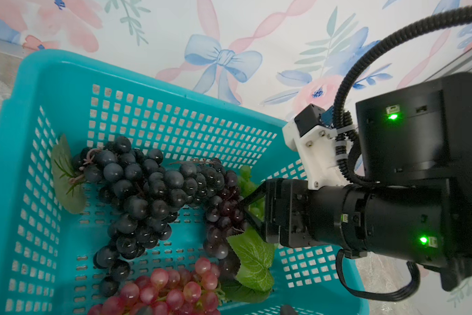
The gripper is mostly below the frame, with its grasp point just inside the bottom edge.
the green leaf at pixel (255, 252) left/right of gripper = right
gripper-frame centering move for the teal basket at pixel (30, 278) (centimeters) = left: 13.1, down: 3.9
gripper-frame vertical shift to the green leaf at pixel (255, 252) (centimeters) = down: 9.8
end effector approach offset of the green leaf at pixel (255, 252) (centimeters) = 14.2
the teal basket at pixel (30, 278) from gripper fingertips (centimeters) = 14.7
